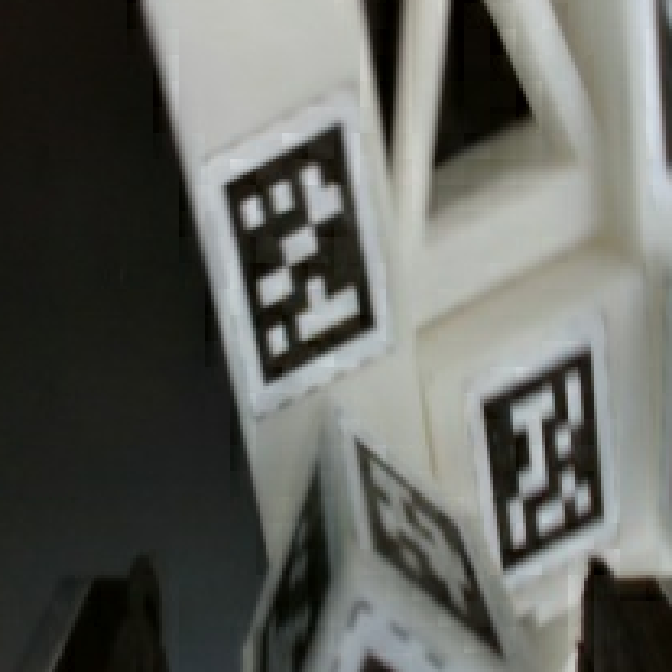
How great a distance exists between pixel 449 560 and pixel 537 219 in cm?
4.1

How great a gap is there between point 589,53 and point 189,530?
0.163 metres

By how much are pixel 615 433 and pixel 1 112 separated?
18.4cm

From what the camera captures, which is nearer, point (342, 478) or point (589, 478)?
point (342, 478)

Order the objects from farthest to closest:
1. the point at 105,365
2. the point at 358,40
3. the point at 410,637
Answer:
1. the point at 105,365
2. the point at 358,40
3. the point at 410,637

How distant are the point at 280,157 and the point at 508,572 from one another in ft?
0.198

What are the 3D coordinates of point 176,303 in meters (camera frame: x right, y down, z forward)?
(-0.057, -0.007, 0.183)

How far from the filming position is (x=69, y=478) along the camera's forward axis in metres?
0.191

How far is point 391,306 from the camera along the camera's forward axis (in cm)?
8.8

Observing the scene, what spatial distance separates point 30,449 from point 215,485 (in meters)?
0.066

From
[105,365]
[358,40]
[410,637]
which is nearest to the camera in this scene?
[410,637]

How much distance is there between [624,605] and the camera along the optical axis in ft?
0.231

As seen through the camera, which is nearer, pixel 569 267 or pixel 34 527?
pixel 569 267

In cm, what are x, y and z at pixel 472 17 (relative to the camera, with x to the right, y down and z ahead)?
(4.3, -5.6, 16.1)

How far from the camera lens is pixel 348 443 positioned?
0.271 ft

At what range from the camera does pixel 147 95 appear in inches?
6.74

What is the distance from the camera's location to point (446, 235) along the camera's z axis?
9.6 centimetres

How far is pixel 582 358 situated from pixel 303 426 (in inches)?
1.97

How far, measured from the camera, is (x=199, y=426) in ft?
0.629

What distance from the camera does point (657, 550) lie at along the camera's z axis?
0.098 metres

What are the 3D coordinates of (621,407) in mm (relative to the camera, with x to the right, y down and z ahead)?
(52, 7, 93)

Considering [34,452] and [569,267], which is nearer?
[569,267]

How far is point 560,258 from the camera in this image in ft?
0.312
